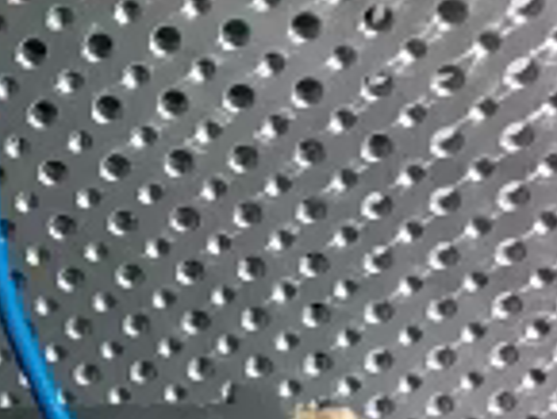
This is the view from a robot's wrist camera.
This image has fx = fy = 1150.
Distance of the perforated metal table at pixel column 516, row 174 from camera < 18 inches? (Y/N)
Y
depth of the spot at column 528, row 174
A rough figure will do.
approximately 14 inches
What distance is there between the spot at column 236, row 205 and the perforated metal table at pixel column 516, row 174? A rough figure will do.
approximately 3 inches
What's the distance from my viewpoint to the spot at column 447, row 101? A rough figure will do.
approximately 14 inches
Please report the distance between the lens and the spot at column 466, row 290. A rough figure will do.
approximately 15 inches
Is distance camera to the spot at column 347, row 178 smaller than 11 inches? (Y/N)
N
